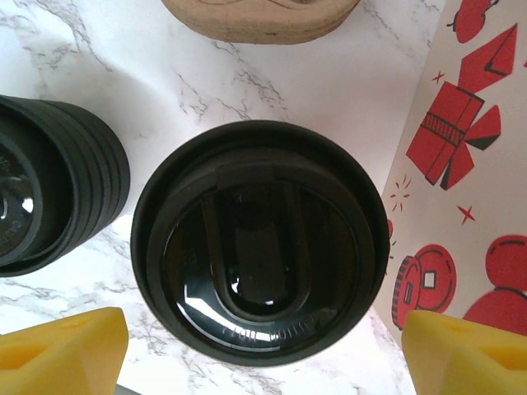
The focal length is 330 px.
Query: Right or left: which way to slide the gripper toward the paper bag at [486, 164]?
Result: right
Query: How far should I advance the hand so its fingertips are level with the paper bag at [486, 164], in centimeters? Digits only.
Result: 6.0
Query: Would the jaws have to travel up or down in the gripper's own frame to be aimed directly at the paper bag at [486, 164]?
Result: up
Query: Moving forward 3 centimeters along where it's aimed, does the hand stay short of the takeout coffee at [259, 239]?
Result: no
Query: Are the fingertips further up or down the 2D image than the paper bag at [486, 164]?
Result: down
